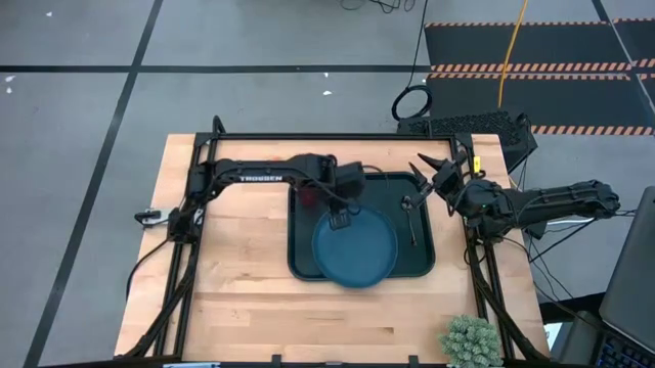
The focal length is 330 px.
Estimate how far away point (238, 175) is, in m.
0.682
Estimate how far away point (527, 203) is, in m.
0.744
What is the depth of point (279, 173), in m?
0.701
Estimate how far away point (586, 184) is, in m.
0.731
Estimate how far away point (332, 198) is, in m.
0.829
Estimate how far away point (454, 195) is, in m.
0.765
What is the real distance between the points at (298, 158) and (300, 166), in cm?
1.8
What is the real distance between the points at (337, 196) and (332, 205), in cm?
4.6
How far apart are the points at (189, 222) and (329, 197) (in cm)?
39.2
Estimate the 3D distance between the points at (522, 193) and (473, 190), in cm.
16.0
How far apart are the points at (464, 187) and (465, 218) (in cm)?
7.2
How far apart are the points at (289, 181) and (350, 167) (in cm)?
14.2
